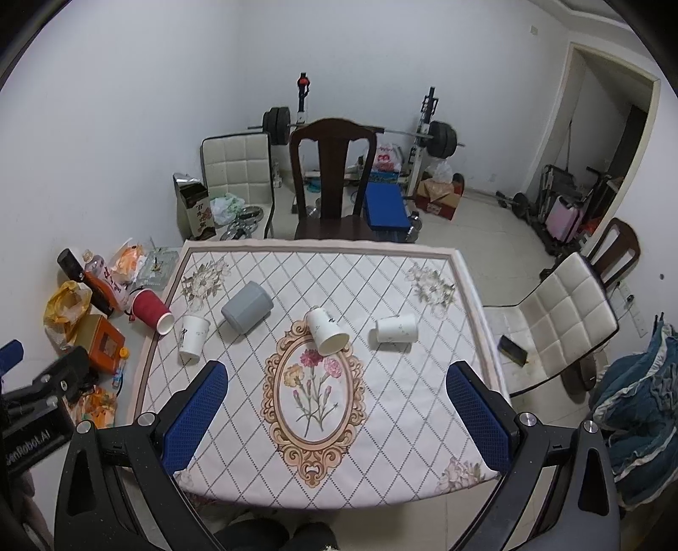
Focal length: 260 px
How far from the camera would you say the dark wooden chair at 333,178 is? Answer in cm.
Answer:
about 126.3 cm
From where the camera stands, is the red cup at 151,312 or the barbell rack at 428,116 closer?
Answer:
the red cup
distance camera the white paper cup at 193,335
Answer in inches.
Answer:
about 20.6 in
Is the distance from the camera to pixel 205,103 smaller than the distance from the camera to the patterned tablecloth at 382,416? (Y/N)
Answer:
N
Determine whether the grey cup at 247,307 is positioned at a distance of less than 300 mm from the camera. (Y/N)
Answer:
N
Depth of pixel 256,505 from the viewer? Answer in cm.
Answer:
about 36.1 cm
